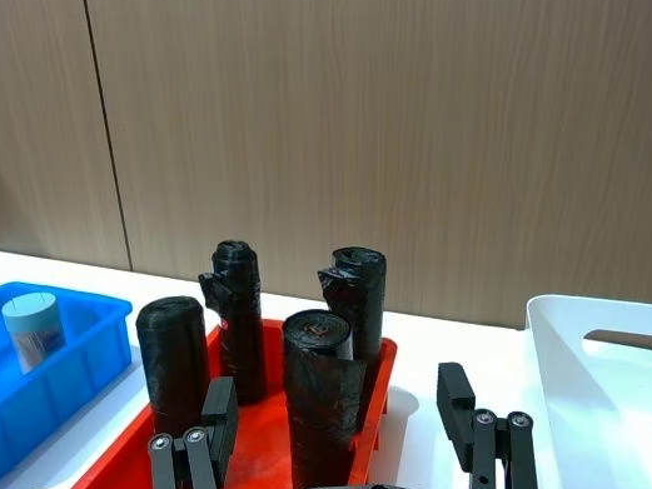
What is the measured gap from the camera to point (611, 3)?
0.456 m

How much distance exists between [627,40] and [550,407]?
360 mm

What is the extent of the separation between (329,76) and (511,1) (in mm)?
204

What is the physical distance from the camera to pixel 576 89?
1.613 feet

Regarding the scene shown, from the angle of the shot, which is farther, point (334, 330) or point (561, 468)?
point (561, 468)

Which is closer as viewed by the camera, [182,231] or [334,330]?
[334,330]

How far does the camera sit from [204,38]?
1.948 feet

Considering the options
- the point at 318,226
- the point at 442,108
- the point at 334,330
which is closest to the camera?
the point at 334,330

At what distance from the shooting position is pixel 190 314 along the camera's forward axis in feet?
1.099

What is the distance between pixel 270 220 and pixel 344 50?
0.238 metres

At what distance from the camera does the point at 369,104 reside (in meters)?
0.562

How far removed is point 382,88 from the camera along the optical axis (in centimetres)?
55.1

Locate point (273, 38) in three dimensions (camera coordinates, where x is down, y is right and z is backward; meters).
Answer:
(-0.241, -0.061, -0.568)

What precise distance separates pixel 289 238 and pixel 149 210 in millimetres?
219

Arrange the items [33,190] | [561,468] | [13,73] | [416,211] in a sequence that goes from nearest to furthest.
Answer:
[561,468] → [416,211] → [13,73] → [33,190]

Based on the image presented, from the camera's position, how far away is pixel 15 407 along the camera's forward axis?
0.407 metres

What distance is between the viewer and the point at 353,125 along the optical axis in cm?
57.8

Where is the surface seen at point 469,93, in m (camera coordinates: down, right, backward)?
(-0.163, 0.155, -0.525)

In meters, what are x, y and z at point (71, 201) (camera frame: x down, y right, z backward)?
(-0.066, -0.392, -0.755)

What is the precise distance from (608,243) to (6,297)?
2.244 feet

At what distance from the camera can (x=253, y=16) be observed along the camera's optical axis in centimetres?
56.5

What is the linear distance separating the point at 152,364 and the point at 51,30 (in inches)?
21.71
